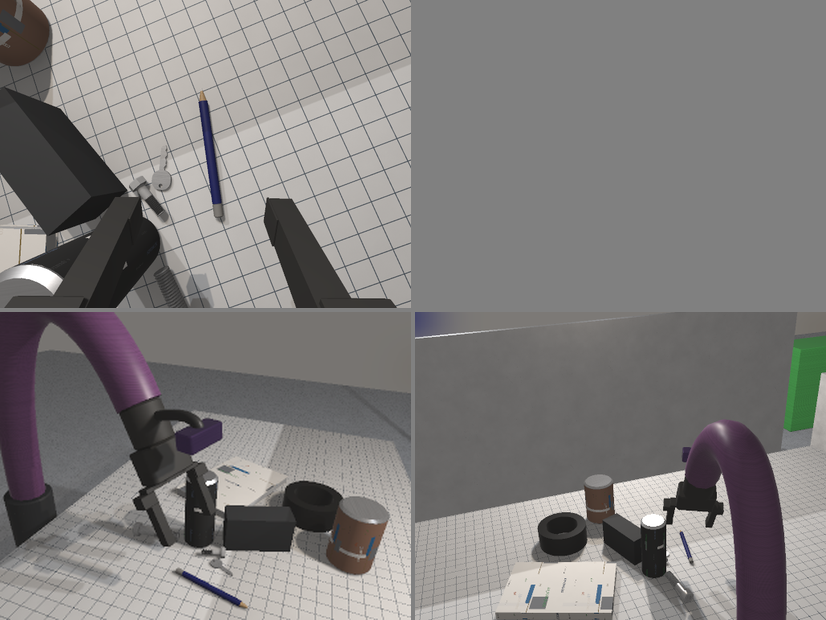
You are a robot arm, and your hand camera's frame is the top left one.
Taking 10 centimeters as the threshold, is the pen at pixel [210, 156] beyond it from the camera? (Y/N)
Y.
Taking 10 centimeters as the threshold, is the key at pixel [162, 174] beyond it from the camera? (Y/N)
Y.
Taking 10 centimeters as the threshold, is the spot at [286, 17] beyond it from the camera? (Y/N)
Y.
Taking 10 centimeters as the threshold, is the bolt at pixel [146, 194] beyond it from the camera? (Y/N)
Y.
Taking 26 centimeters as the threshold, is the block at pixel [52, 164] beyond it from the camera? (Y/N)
N.
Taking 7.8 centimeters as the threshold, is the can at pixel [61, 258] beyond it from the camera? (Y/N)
Y.
